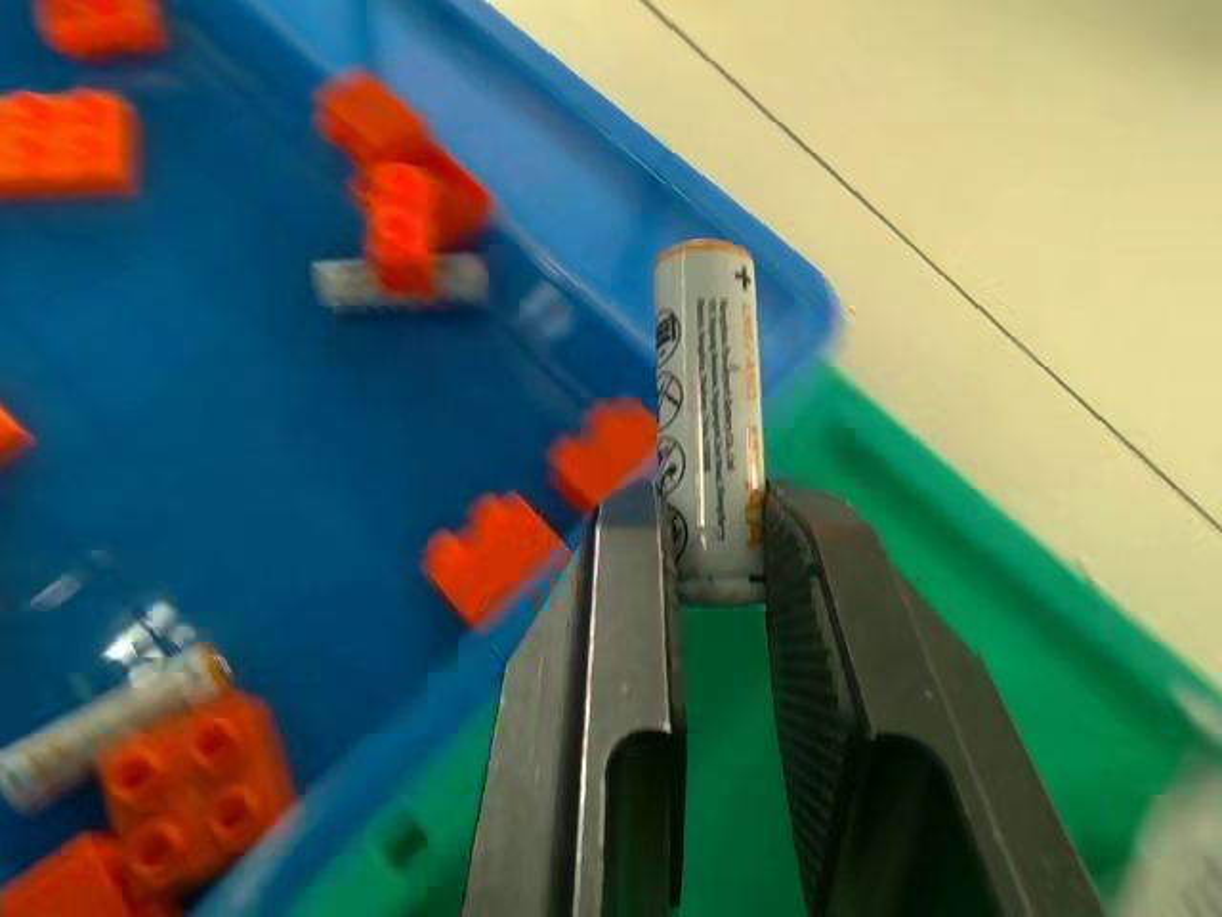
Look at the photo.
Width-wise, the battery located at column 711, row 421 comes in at 1.3 cm.
